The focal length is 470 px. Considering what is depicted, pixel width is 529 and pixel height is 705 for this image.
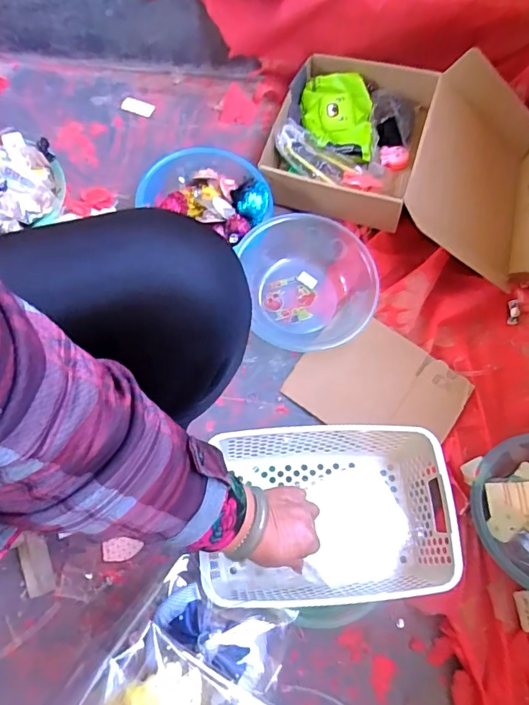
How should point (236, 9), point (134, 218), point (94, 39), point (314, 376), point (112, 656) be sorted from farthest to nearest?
point (94, 39)
point (236, 9)
point (314, 376)
point (112, 656)
point (134, 218)

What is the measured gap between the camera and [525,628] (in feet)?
2.061

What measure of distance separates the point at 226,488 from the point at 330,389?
0.393 metres

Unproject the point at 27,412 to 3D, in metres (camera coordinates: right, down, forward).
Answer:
(-0.113, 0.029, 0.225)

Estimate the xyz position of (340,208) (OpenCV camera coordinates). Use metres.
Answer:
(0.135, -0.254, 0.835)

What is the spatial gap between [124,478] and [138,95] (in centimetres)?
92.9

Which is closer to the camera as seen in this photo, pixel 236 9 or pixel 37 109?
pixel 236 9

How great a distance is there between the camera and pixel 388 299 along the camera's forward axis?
81.1 cm

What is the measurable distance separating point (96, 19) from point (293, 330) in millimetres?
701

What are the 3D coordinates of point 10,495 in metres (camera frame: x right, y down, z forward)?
(-0.145, 0.082, 0.268)

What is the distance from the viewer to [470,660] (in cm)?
60.5

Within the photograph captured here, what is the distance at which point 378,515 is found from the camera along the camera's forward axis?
63.1 centimetres

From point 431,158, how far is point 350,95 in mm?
227

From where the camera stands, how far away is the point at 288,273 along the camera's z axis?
0.831 meters

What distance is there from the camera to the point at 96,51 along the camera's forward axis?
3.192ft

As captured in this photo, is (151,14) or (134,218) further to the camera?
(151,14)

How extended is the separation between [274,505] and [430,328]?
46.7cm

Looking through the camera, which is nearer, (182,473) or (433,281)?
(182,473)

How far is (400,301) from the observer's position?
2.653 feet

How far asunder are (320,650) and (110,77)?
44.34 inches

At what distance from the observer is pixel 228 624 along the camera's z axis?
41.8 cm

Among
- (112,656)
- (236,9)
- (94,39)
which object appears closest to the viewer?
(112,656)

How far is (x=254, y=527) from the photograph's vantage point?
1.494ft
